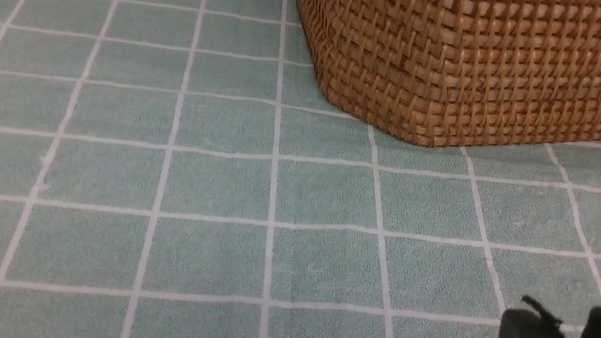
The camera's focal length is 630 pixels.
[INFO] farther from lens, the spot at 373,121 or the spot at 72,194: The spot at 373,121
[INFO] larger camera distance the spot at 388,234 or the spot at 363,96: The spot at 363,96
